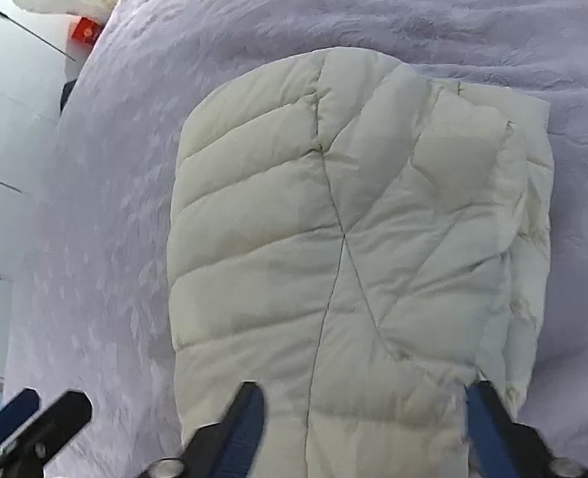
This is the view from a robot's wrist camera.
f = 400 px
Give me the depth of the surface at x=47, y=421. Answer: That's 0.134 metres.
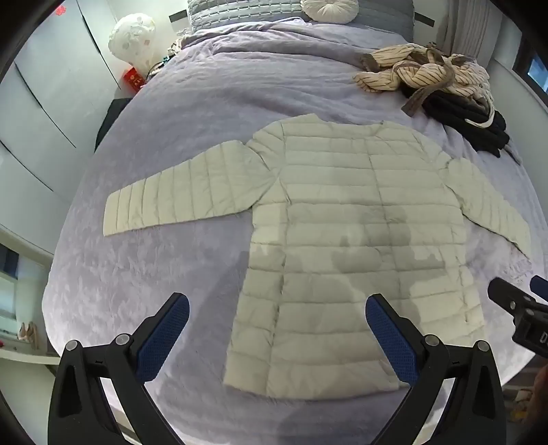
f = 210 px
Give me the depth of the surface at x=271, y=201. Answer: That's 0.351 metres.
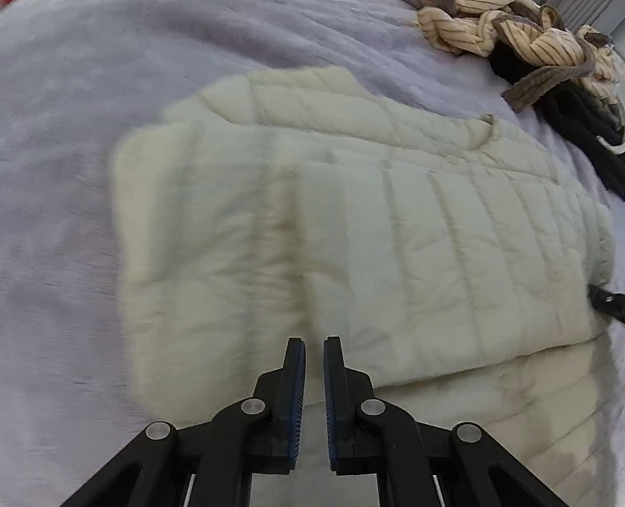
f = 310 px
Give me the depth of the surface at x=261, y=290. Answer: That's 0.152 metres.
